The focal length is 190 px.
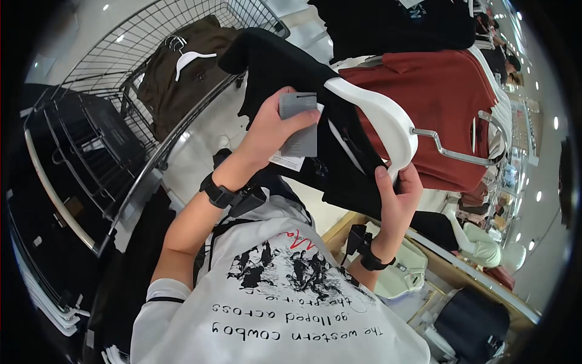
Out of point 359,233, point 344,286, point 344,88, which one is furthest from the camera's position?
point 359,233

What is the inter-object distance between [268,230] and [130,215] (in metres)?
1.263

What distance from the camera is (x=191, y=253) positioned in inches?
10.69

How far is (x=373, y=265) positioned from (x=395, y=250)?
57 mm

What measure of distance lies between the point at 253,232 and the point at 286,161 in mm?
160

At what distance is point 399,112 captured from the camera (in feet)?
0.478

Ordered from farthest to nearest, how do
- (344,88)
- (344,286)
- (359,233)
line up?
(359,233)
(344,286)
(344,88)

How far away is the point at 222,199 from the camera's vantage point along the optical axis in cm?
25.9

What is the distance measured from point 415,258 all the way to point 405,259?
8.8 centimetres

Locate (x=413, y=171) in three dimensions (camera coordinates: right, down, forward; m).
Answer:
(0.170, -0.016, 0.217)

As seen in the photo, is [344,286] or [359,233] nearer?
[344,286]

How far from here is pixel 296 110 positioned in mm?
236

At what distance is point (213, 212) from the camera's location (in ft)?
0.945

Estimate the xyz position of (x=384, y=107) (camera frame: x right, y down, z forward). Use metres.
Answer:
(0.087, -0.070, 0.146)

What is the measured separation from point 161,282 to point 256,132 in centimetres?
25.4

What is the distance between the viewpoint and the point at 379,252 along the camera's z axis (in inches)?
10.80

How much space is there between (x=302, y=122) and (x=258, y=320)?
0.237 metres

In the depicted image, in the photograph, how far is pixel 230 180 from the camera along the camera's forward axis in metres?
0.251

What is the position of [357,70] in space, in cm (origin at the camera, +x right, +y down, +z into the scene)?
(27.9, -46.8, 63.6)

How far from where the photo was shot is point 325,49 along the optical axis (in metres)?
1.381

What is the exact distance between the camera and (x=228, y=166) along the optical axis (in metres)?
0.240
